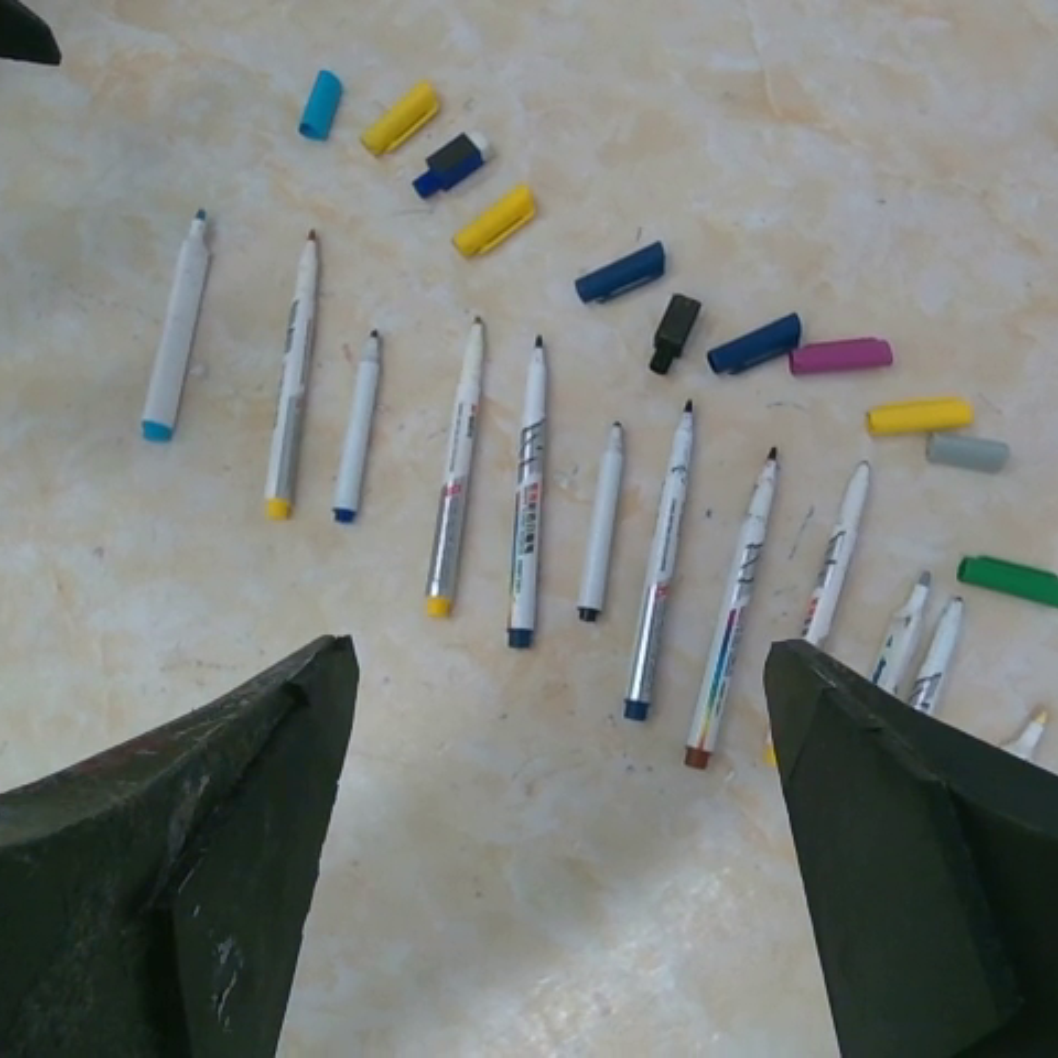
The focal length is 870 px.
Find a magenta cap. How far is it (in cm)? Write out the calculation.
Pixel: (854, 353)
Endpoints: (789, 360), (892, 350)
Size in the image = √((892 − 789)² + (360 − 350)²) = 103 px
Actual size ≈ 4.3 cm
Distance = focal length × actual size / size in the image = 870 × 4.3 / 103 = 36.3 cm
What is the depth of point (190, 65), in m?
0.418
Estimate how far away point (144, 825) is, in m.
0.077
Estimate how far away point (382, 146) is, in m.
0.399
